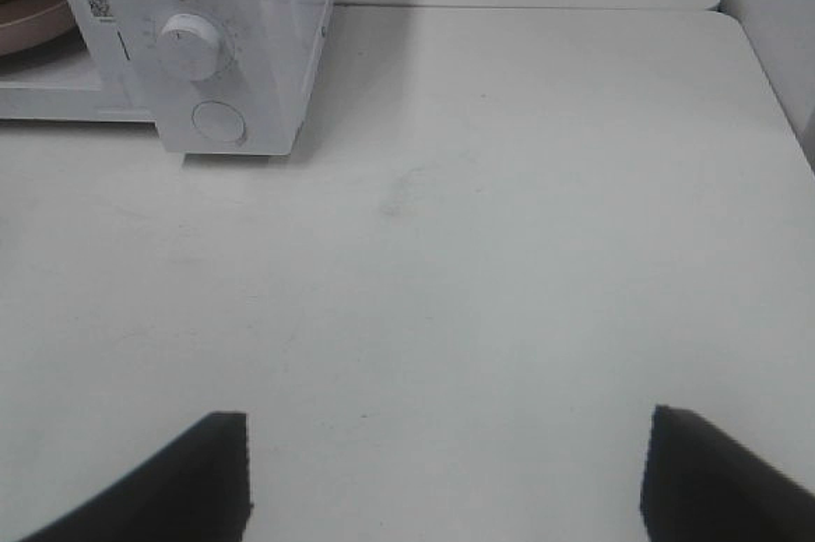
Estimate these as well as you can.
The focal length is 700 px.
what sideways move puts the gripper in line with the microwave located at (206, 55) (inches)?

left 5.6 in

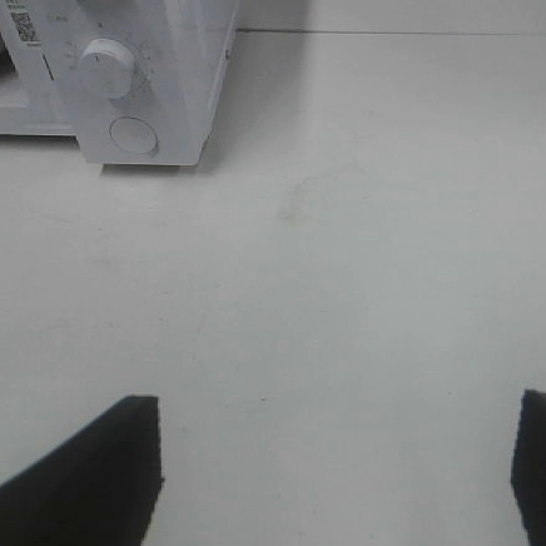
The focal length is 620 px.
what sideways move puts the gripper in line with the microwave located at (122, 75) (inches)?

left 5.6 in

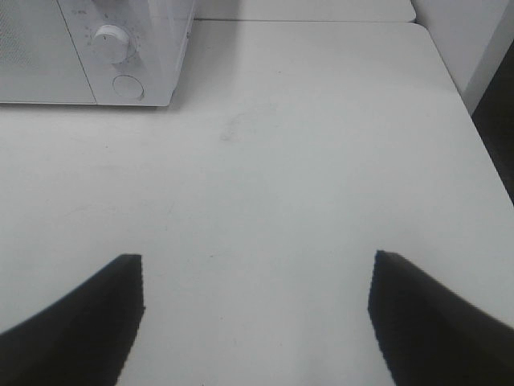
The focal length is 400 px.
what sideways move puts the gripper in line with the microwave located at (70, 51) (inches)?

left 8.0 in

